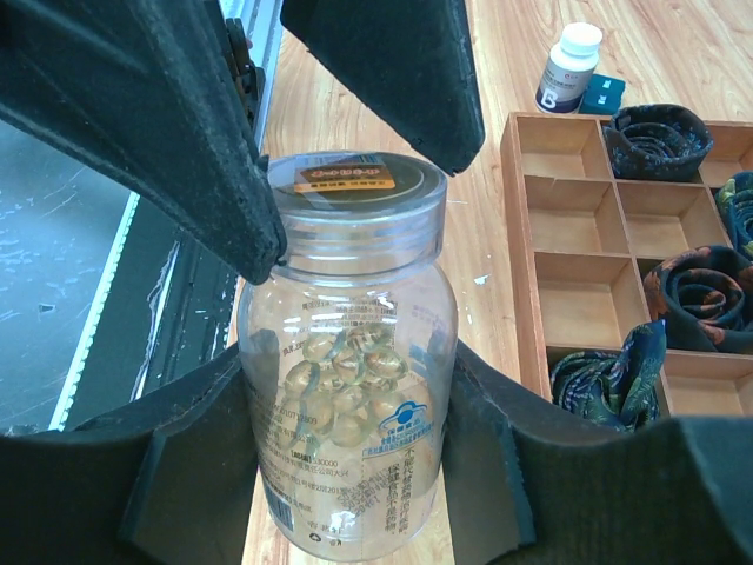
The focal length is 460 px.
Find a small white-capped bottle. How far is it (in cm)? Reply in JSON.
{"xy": [573, 58], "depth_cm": 47.4}
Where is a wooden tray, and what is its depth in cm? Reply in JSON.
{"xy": [590, 232], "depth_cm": 44.3}
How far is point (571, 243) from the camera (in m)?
0.437
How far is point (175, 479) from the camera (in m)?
0.073
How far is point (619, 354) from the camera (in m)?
0.330
